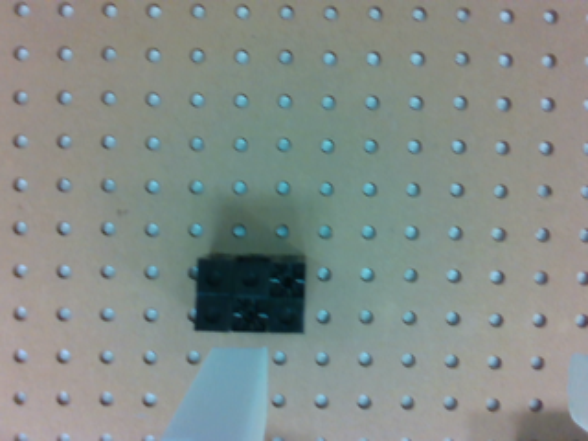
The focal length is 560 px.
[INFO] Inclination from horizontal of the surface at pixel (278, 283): 3 deg
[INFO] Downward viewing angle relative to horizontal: 88 deg
